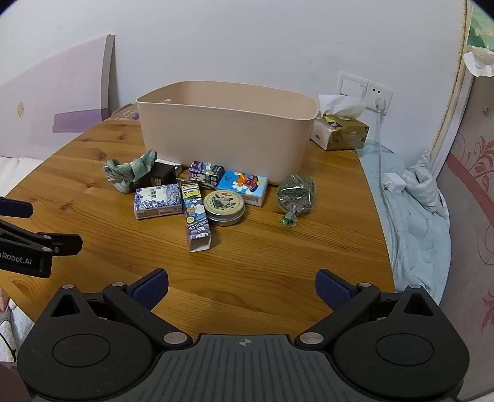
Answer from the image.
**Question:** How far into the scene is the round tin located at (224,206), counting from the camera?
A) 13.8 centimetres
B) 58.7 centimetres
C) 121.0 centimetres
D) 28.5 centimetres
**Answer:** D

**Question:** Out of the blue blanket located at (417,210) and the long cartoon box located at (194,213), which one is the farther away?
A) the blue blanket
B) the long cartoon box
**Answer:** A

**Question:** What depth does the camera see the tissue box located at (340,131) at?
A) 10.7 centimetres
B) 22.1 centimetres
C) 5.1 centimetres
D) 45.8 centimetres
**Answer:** D

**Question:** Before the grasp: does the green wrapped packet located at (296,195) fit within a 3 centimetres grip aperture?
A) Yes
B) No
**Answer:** B

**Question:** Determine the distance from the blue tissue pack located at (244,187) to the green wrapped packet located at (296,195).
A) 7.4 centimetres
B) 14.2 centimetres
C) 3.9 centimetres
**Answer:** A

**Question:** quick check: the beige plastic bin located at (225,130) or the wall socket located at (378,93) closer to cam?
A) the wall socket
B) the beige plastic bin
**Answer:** B

